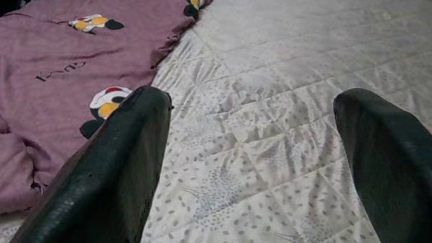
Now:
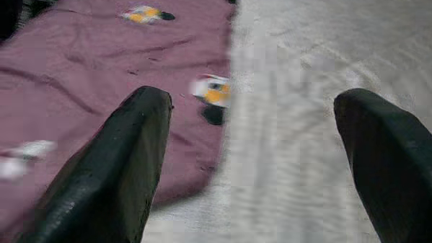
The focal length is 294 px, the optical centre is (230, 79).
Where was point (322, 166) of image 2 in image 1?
[192, 201]
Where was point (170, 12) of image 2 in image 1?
[121, 22]
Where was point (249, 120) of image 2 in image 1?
hidden
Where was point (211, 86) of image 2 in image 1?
[115, 99]
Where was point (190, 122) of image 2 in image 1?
[64, 136]
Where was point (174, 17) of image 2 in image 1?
[121, 27]
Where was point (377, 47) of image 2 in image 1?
[335, 73]
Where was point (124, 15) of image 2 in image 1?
[72, 22]
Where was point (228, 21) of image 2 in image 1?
[175, 33]
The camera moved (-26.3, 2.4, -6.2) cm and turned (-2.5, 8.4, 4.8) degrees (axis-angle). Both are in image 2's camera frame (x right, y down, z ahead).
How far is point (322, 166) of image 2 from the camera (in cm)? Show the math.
Match in image 1: (192, 201)
Lens distortion: small
Without the rotation = (192, 201) rotated by (2.5, -8.4, -4.8) degrees = (158, 194)
Parallax in x = 158 − 322 = -164 px
Pixels from centre = 158 − 230 = -72 px
Depth = (focal length × move right − pixels from centre × move ahead) ÷ parallax = (294 × (-26.3) − (-72) × (-6.2)) ÷ (-164) = (-7732.2 − 446.4) ÷ (-164) = -8178.6 ÷ (-164) = 49.9 cm
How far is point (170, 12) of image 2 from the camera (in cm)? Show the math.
Match in image 1: (121, 22)
Lens distortion: small
Without the rotation = (121, 22) rotated by (2.5, -8.4, -4.8) degrees = (62, 16)
Parallax in x = 62 − 170 = -108 px
Pixels from centre = 62 − 230 = -168 px
Depth = (focal length × move right − pixels from centre × move ahead) ÷ parallax = (294 × (-26.3) − (-168) × (-6.2)) ÷ (-108) = (-7732.2 − 1041.6) ÷ (-108) = -8773.8 ÷ (-108) = 81.2 cm
